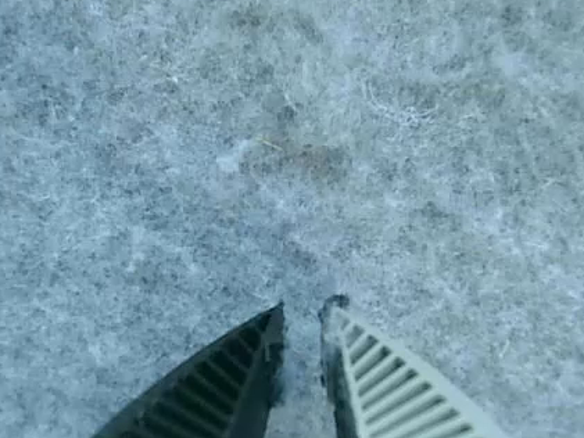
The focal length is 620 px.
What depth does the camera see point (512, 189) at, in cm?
13.0cm
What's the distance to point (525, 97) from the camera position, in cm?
13.1cm
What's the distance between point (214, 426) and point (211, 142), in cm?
6.4cm
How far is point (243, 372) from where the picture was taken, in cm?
11.2cm
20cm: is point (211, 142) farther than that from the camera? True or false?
false
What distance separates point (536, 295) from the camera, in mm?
128mm
